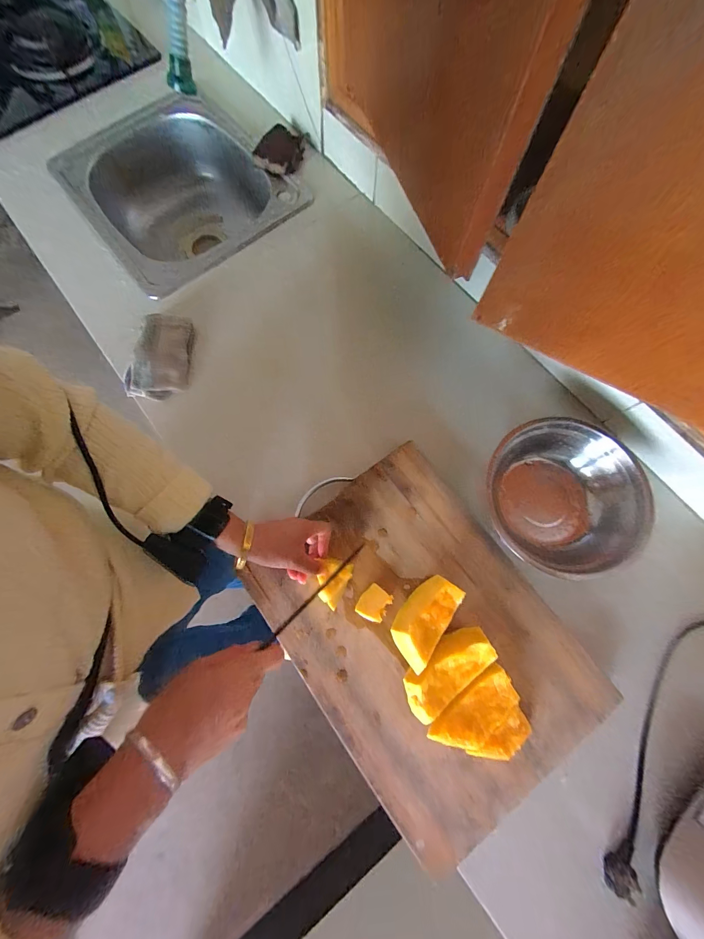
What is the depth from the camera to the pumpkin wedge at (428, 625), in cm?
42.3
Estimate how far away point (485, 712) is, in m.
0.391
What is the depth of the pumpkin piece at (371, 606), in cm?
44.0
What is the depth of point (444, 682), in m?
0.389
